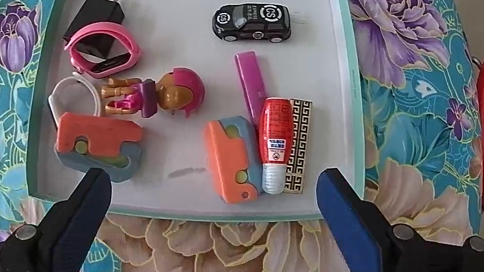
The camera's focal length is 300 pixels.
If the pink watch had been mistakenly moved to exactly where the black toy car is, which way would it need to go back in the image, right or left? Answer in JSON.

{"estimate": "left"}

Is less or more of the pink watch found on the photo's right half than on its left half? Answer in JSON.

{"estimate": "less"}

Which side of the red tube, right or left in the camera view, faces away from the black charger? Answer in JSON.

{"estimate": "right"}

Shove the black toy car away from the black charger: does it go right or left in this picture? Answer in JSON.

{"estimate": "right"}

